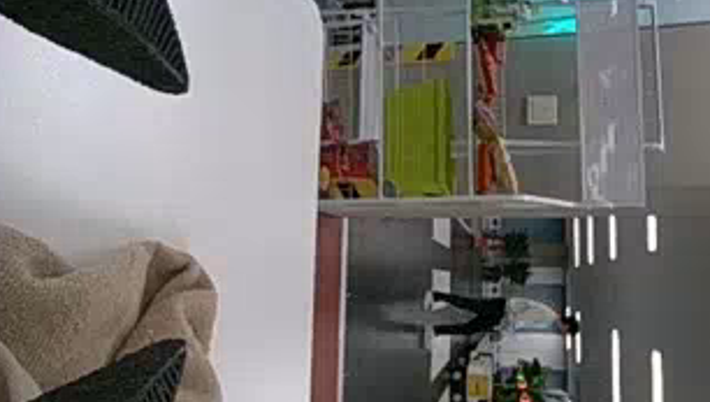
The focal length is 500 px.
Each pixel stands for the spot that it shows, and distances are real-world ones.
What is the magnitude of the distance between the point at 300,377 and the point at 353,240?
115.16 inches

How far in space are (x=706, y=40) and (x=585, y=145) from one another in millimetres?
896

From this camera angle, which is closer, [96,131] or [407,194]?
[96,131]

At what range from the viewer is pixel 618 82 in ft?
5.218

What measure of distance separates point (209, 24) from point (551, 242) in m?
13.405

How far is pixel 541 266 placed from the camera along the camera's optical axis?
41.377ft

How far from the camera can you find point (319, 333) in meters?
2.806

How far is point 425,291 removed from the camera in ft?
20.186

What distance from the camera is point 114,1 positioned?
14.2cm

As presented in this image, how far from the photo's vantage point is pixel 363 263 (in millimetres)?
3681

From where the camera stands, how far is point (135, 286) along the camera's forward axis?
293mm

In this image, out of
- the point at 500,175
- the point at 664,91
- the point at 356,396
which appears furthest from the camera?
the point at 356,396

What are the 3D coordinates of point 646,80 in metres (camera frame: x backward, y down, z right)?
(-1.934, -0.480, 1.158)

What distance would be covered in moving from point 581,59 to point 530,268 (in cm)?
1188.3

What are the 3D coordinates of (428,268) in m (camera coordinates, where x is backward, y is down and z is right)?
(-6.309, 0.856, 0.932)

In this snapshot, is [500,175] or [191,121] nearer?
[191,121]

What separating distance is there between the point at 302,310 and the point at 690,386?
5481mm

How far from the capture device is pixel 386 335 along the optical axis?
4294mm

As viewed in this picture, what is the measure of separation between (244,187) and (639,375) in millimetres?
7571

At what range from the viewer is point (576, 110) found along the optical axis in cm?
207.7

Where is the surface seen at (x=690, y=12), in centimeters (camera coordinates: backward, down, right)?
(-216.5, -84.2, 150.0)

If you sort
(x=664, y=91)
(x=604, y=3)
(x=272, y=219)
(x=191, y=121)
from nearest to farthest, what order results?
(x=191, y=121) → (x=272, y=219) → (x=604, y=3) → (x=664, y=91)

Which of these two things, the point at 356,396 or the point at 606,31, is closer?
the point at 606,31
